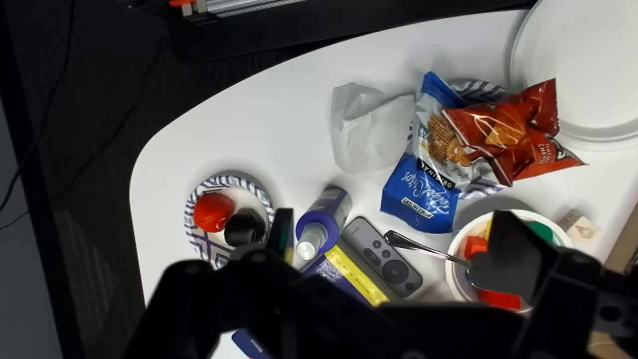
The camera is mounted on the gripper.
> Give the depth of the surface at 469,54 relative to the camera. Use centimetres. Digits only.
46.8
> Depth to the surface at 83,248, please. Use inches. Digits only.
63.1
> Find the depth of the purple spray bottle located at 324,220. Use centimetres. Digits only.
41.2
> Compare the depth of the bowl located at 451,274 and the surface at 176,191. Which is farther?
surface at 176,191
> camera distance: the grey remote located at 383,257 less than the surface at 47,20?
Yep.
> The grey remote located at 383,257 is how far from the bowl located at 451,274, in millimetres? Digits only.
102
